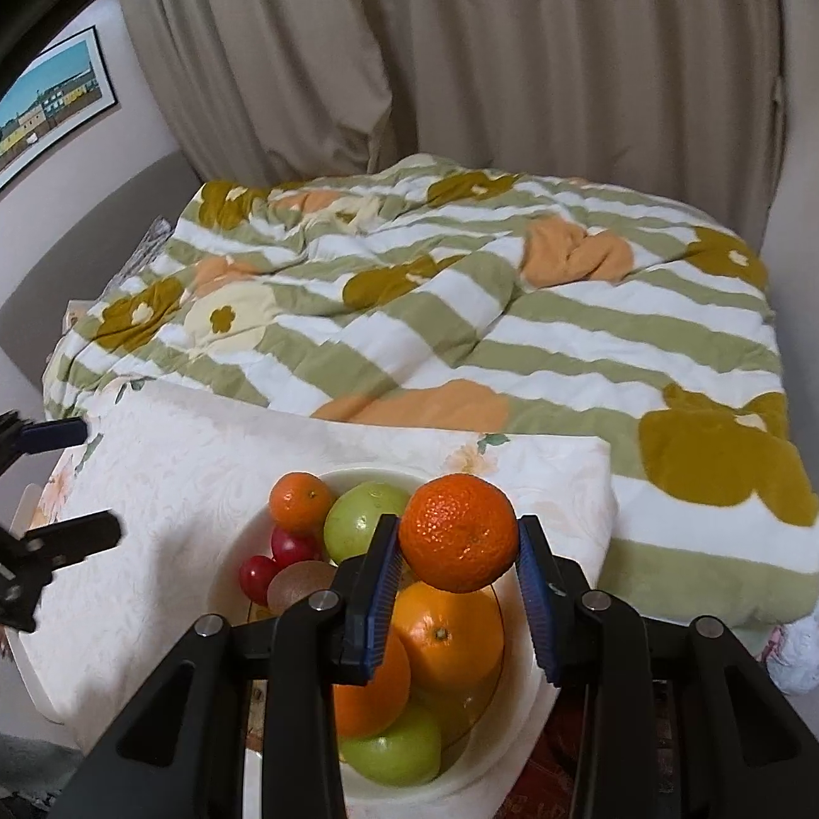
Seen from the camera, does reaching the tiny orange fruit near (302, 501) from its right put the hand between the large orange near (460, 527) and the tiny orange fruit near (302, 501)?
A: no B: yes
B
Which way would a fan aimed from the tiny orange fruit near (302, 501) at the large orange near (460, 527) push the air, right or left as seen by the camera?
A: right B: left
A
